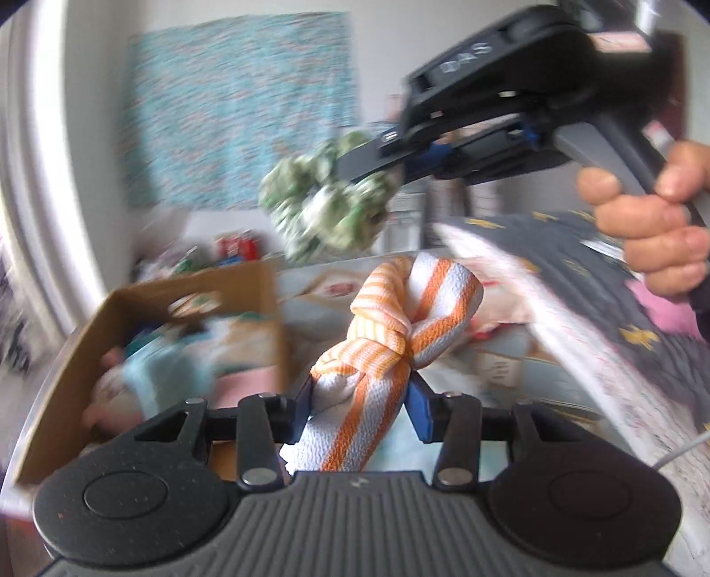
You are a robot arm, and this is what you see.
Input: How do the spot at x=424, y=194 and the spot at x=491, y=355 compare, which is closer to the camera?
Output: spot at x=491, y=355
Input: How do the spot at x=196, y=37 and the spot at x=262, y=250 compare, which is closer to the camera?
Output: spot at x=196, y=37
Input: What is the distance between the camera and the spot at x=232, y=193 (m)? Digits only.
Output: 1.73
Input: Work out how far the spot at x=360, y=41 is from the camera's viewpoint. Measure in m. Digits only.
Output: 1.47
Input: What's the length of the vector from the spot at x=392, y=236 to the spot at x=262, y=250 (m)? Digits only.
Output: 0.79
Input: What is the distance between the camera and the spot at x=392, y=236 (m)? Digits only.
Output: 1.87
